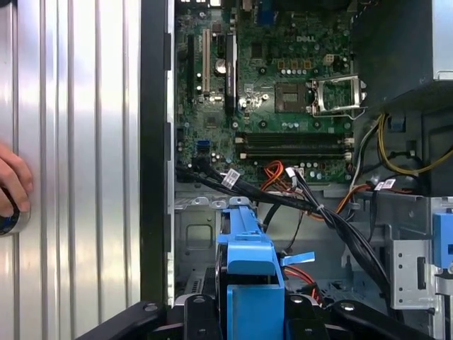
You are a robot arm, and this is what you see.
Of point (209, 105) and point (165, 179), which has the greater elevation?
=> point (165, 179)
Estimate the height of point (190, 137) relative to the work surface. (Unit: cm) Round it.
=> 2
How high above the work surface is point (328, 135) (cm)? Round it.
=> 2
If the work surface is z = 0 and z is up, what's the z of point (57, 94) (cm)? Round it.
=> 0
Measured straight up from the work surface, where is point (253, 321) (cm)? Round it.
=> 30
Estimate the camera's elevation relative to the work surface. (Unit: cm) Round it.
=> 40
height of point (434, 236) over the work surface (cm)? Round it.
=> 16
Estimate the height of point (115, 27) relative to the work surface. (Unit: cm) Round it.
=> 0
